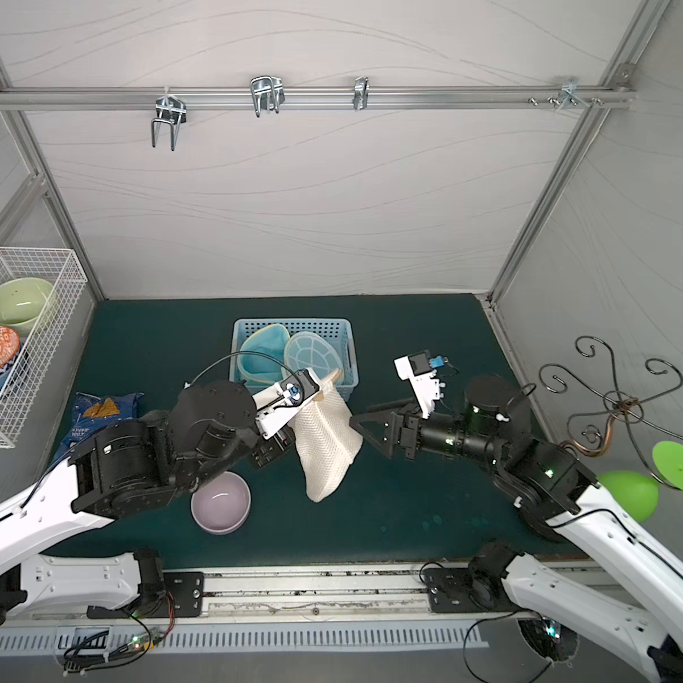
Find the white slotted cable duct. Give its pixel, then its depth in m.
(309, 638), 0.714 m
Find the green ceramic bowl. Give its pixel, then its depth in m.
(19, 303), 0.752 m
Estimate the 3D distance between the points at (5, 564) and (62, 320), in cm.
43.8
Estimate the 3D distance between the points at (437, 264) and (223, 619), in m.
1.00
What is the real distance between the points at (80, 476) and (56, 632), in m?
0.53
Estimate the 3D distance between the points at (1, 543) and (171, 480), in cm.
16.2
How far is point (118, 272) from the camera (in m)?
1.19
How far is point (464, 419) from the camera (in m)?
0.52
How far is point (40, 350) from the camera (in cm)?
67.0
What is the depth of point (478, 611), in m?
0.73
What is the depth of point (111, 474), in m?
0.38
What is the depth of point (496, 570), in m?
0.65
